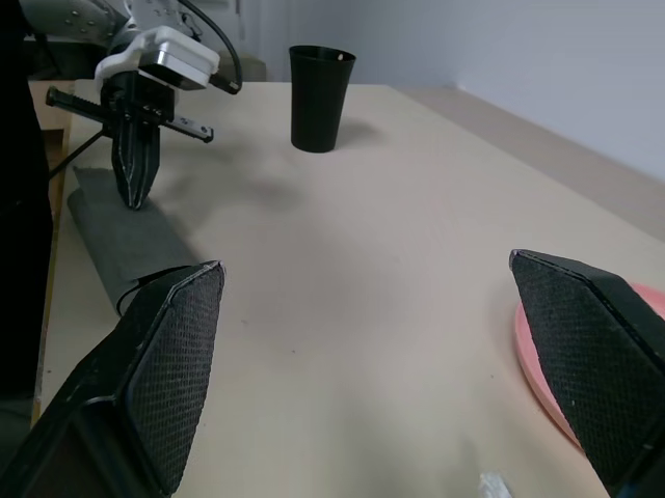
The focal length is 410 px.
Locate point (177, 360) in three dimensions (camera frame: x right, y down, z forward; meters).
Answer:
(-0.026, 0.019, 0.071)

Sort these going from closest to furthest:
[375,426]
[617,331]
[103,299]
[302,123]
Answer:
[617,331] < [375,426] < [103,299] < [302,123]

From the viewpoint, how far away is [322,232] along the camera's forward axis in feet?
1.259

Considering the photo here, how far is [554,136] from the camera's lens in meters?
0.743

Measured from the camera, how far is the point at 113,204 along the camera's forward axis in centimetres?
31.7

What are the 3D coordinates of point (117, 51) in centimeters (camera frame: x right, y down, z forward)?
(-16.9, -15.8, 32.6)

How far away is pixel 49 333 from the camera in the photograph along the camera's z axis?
0.258m

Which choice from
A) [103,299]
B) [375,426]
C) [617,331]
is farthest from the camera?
[103,299]

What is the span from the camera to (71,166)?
42.9cm

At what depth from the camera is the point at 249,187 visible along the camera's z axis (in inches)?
17.21

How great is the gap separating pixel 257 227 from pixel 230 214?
0.033m

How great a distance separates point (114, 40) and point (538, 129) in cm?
71.5

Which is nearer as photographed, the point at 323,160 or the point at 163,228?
the point at 163,228

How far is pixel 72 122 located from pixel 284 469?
49.1cm

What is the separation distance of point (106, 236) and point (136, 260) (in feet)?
0.128

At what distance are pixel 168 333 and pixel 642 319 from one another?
3.02 inches

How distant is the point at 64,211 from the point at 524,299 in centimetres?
39.8

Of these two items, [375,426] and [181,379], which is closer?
[181,379]

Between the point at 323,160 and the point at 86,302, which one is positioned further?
the point at 323,160

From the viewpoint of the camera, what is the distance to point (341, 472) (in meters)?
0.211

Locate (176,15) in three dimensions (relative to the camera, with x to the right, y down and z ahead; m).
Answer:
(-0.132, -0.202, 0.352)

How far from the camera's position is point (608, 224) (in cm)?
47.7

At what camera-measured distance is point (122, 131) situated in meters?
0.321
